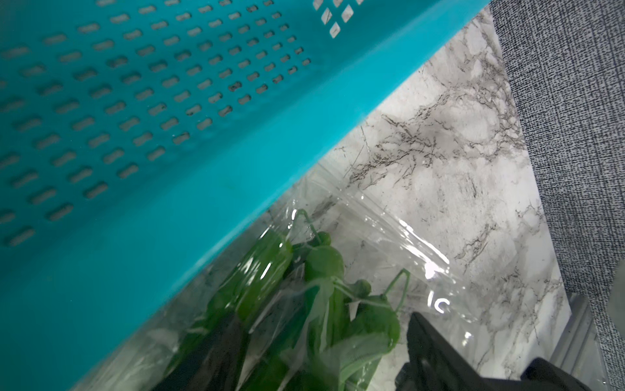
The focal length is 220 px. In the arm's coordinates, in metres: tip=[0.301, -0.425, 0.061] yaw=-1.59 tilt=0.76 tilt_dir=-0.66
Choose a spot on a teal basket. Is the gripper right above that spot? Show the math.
Teal basket: at (172, 108)
Going straight down, the gripper lands at: (311, 316)
Gap right in the image ≈ -0.063 m
Gap up in the image ≈ 0.099 m
Image right, in the arm's axes = (cos(yaw), sin(yaw)) = (cos(-1.59), sin(-1.59)) = (-0.019, -1.000)
Image up, in the arm's axes = (-sin(yaw), cos(yaw)) = (1.000, -0.019)
Move = gap right × image right + gap up × image up = -0.063 × (-0.019, -1.000) + 0.099 × (1.000, -0.019) = (0.100, 0.061) m
New position = tip + move = (0.301, -0.425) + (0.100, 0.061) = (0.401, -0.364) m
Length of the move = √(0.100² + 0.061²) = 0.117 m
Lined up (within 0.02 m)? 0.117 ≥ 0.02, so no
